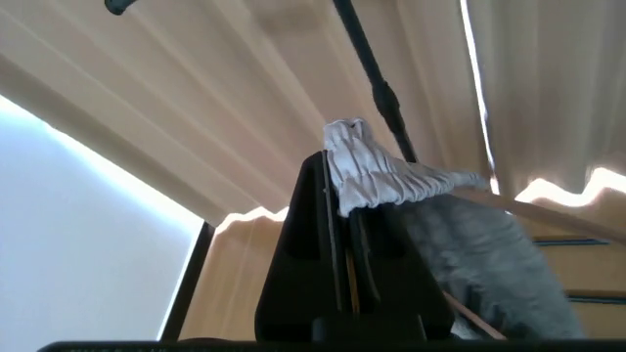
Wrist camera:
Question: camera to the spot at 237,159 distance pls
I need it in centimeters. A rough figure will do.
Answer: 128 centimeters

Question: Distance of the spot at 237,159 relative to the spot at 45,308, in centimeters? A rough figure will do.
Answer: 84 centimeters

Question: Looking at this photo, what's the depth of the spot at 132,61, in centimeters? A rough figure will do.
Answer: 94 centimeters

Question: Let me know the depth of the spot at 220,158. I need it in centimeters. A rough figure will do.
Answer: 131 centimeters

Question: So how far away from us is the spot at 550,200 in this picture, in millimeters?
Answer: 1071 millimeters

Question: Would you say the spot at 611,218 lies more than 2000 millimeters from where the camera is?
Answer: no

